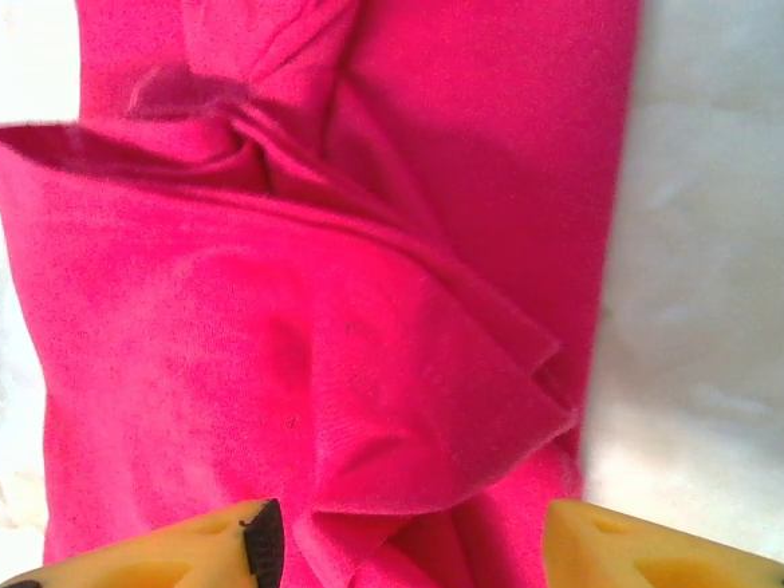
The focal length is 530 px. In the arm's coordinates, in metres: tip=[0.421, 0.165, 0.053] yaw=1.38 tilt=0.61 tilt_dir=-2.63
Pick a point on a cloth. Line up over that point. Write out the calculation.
Cloth: at (306, 247)
Spot straight below the gripper: (442, 500)
Error right in the picture ≈ -0.033 m
Error up in the picture ≈ 0.054 m
Picture right, in the arm's axes = (cos(yaw), sin(yaw)) = (cos(1.38), sin(1.38)) = (0.190, 0.982)
Picture up, in the arm's axes = (-sin(yaw), cos(yaw)) = (-0.982, 0.190)
Move = error right × picture right + error up × picture up = -0.033 × (0.190, 0.982) + 0.054 × (-0.982, 0.190) = (-0.059, -0.022) m
New position = tip + move = (0.421, 0.165) + (-0.059, -0.022) = (0.362, 0.143) m
Length of the move = √((-0.059)² + (-0.022)²) = 0.063 m
Lined up already (within 0.02 m)? 0.063 ≥ 0.02, so no
